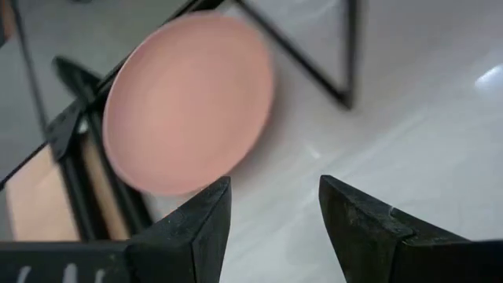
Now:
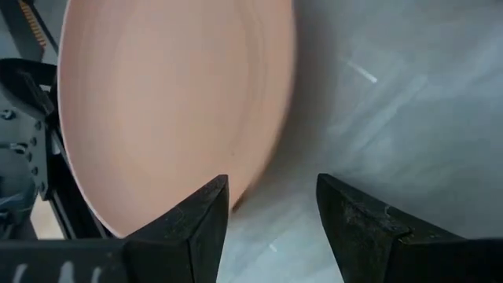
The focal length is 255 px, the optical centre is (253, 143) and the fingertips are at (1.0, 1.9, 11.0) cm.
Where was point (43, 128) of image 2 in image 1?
[77, 112]
